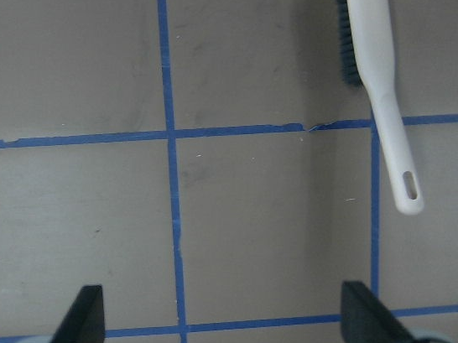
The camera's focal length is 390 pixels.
How far laterally do the gripper fingers have to travel to be aligned with the brush located at 367,50? Answer: Right: 163mm.
Where is the brush located at 367,50 vertically relative to where my hand is pointing, in the wrist camera image? Answer: Up: 137mm.
How far forward, along the gripper's axis, is the brush located at 367,50 from the tips of the jaws? Answer: 239mm.
